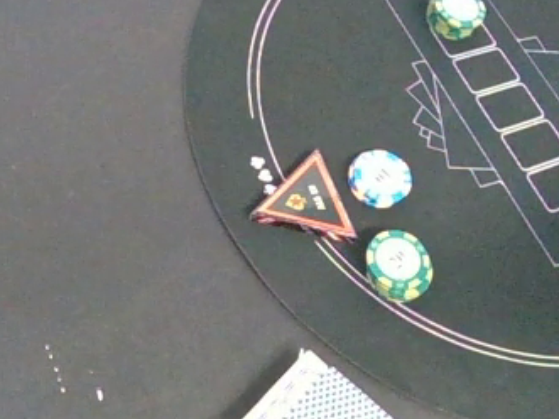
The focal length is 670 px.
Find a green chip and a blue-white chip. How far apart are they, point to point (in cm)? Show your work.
Green chip: pixel (399, 261), depth ≈ 41.0 cm
Blue-white chip: pixel (380, 178), depth ≈ 44.1 cm
Difference across the image ≈ 5.6 cm
Depth difference = 44.1 − 41.0 = 3.1 cm
Total distance = √(difference across the image² + depth difference²) = √(5.6² + 3.1²) = 6.4 cm
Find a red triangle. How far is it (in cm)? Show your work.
Position in the image: (304, 201)
Edges: (267, 224), (337, 193)
Size in the image = √((337 − 267)² + (224 − 193)²) = 77 px
Actual size ≈ 5.0 cm
Depth = focal length × actual size / size in the image = 670 × 5.0 / 77 = 43.5 cm
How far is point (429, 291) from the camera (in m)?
0.42
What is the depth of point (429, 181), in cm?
45.8
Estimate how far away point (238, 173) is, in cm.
43.9
